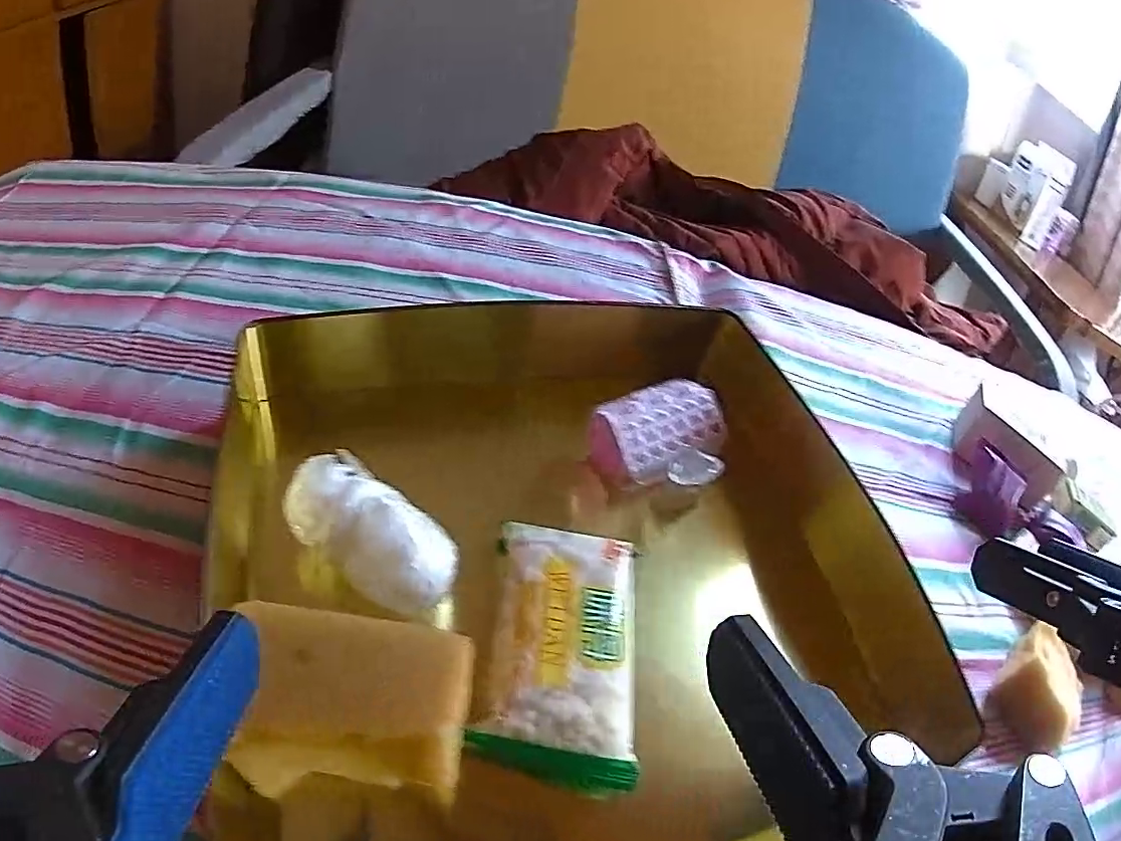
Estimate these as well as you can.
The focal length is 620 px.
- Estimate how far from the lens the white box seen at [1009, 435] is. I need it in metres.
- about 0.339 metres
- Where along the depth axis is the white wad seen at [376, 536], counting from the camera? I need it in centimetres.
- about 22.4 centimetres
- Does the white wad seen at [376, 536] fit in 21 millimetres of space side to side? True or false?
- false
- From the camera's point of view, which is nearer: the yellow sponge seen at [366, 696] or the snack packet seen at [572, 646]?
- the yellow sponge
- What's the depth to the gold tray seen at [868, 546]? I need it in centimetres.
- about 24.2 centimetres
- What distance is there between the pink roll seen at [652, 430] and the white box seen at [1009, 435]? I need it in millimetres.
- about 321 millimetres
